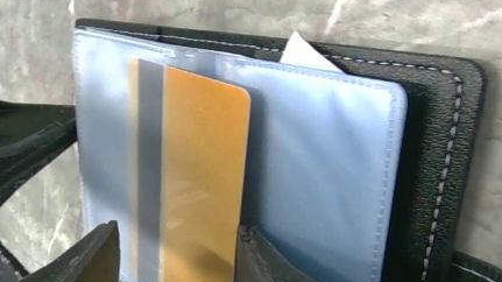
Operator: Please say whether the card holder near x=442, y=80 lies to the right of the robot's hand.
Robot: Yes
